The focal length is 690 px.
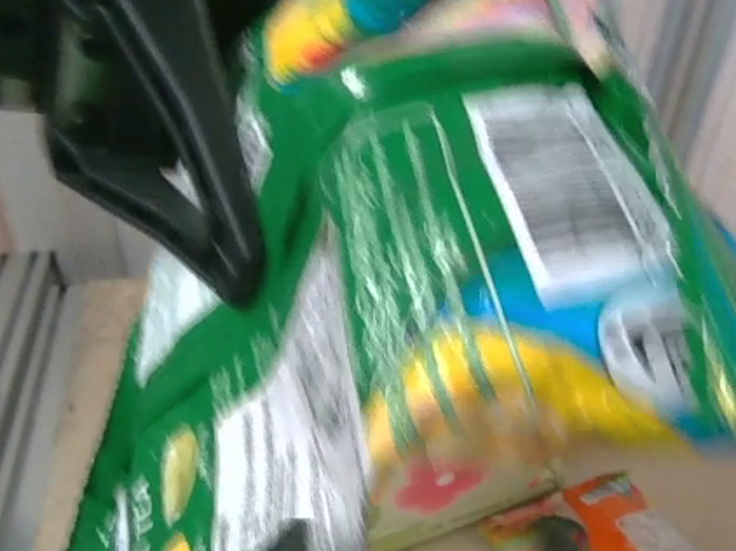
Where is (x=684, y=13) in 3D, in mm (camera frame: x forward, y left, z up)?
(760, -354, 293)

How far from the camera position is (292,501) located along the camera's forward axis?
105 mm

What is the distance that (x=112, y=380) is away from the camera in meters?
0.618

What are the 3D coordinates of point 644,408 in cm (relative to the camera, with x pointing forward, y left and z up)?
(6.4, -2.7, -1.3)

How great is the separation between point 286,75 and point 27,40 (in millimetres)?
84

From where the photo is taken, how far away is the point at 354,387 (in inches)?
3.17

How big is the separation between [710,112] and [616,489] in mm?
507

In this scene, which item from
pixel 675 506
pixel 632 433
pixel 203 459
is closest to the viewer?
pixel 632 433

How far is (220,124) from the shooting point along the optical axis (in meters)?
0.134

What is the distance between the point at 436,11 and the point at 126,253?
758 millimetres

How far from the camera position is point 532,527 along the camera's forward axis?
18.30 inches

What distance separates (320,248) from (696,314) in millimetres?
55

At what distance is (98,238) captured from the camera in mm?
798

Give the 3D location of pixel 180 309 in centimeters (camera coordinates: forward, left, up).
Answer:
(15.6, 4.1, -0.8)

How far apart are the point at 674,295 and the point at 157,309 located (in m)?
0.127

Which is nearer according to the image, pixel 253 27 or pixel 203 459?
pixel 203 459

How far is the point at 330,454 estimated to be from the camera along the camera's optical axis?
3.90 inches

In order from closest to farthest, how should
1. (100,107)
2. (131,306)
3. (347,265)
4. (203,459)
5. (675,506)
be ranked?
(347,265) < (203,459) < (100,107) < (675,506) < (131,306)

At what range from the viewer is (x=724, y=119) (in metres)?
0.764

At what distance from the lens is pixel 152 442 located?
0.475 ft

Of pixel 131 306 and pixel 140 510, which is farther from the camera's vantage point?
pixel 131 306

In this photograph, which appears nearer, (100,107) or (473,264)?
(473,264)

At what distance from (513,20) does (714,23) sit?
780 mm
